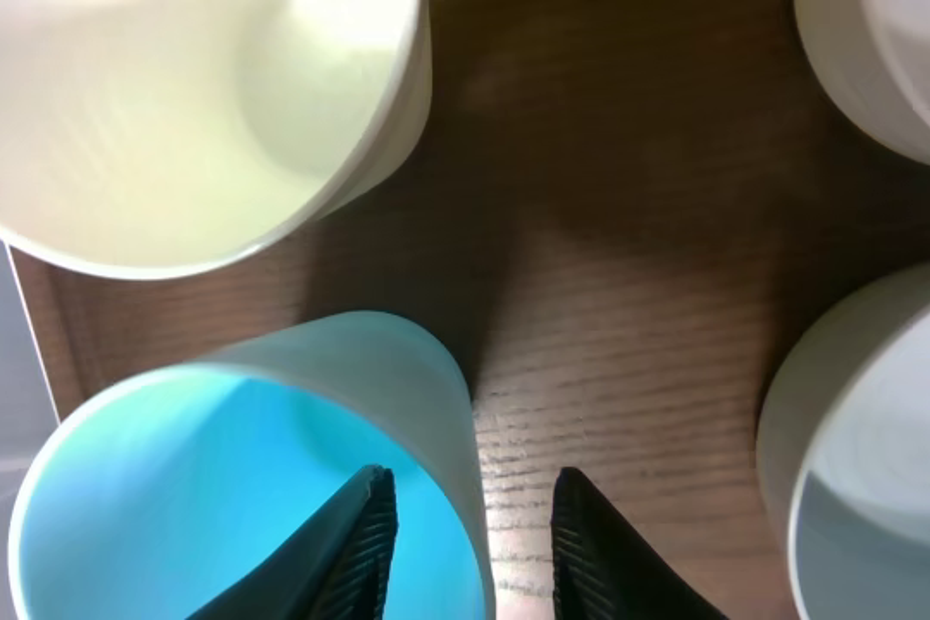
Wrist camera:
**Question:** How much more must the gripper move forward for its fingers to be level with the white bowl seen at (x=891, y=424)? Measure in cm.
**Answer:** 5.3 cm

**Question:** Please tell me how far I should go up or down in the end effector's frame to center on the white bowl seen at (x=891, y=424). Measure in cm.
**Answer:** Down: 2.1 cm

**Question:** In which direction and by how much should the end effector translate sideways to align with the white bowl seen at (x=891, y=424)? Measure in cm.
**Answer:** Right: 11.6 cm

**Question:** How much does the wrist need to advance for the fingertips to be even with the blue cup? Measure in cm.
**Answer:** 2.4 cm

